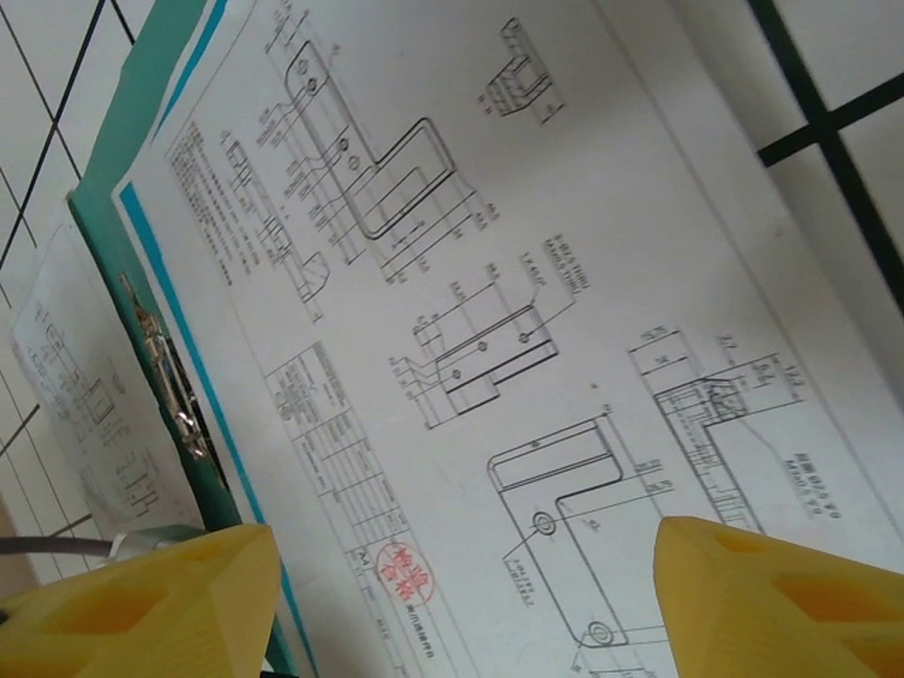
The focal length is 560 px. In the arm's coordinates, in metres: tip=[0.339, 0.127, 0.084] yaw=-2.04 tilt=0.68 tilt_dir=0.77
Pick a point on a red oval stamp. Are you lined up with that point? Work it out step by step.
Red oval stamp: pixel (403, 568)
Spot straight below the gripper: (624, 417)
Error right in the image ≈ -0.085 m
Error up in the image ≈ -0.084 m
Image right, in the arm's axes = (cos(yaw), sin(yaw)) = (cos(-2.04), sin(-2.04)) = (-0.452, -0.892)
Image up, in the arm's axes = (-sin(yaw), cos(yaw)) = (0.892, -0.452)
Move = error right × image right + error up × image up = -0.085 × (-0.452, -0.892) + (-0.084) × (0.892, -0.452) = (-0.037, 0.114) m
Target = tip + move = (0.339, 0.127) + (-0.037, 0.114) = (0.302, 0.241) m
Distance to move = √((-0.037)² + 0.114²) = 0.120 m
Lined up (within 0.02 m)? 0.120 ≥ 0.02, so no
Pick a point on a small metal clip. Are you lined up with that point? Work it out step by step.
Small metal clip: pixel (168, 382)
Spot straight below the gripper: (624, 417)
Error right in the image ≈ -0.247 m
Error up in the image ≈ -0.034 m (measured in the arm's xy plane; from this camera angle, the point appears above the landing spot)
Image right, in the arm's axes = (cos(yaw), sin(yaw)) = (cos(-2.04), sin(-2.04)) = (-0.452, -0.892)
Image up, in the arm's axes = (-sin(yaw), cos(yaw)) = (0.892, -0.452)
Move = error right × image right + error up × image up = -0.247 × (-0.452, -0.892) + (-0.034) × (0.892, -0.452) = (0.081, 0.236) m
Target = tip + move = (0.339, 0.127) + (0.081, 0.236) = (0.420, 0.363) m
Distance to move = √(0.081² + 0.236²) = 0.250 m
Lined up (within 0.02 m)? 0.250 ≥ 0.02, so no
